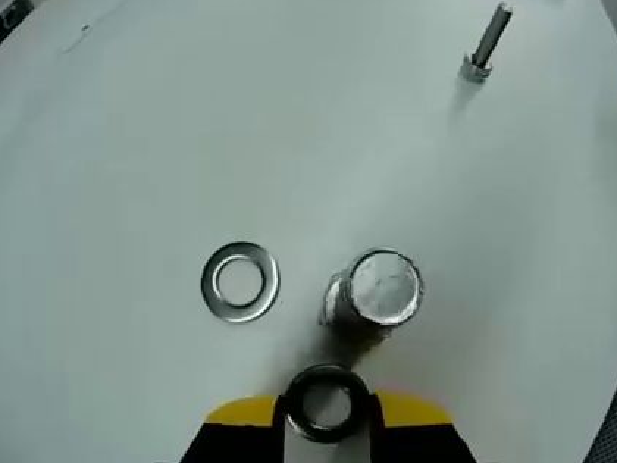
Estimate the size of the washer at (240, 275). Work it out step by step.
Actual size ≈ 3.7 cm
Endpoints: (240, 241), (240, 322)
Apparent size = 322 - 241 = 81 px
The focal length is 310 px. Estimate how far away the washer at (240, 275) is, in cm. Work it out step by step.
Distance from the camera = focal length * actual size / apparent size = 310 * 3.7 / 81 = 14.2 cm
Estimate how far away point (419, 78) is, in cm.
16.4
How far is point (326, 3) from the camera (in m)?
0.186
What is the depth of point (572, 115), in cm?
16.1
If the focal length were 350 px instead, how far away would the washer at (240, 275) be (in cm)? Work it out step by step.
Distance from the camera = focal length * actual size / apparent size = 350 * 3.7 / 81 = 16.0 cm
